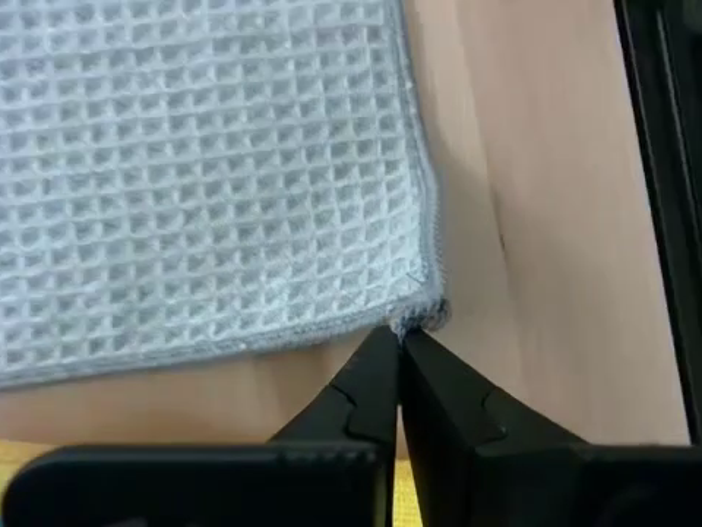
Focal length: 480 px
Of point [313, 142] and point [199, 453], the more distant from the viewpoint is point [313, 142].
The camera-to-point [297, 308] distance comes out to 0.139 m.
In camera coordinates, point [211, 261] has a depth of 0.140 m.
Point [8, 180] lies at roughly 0.136 m from the camera.
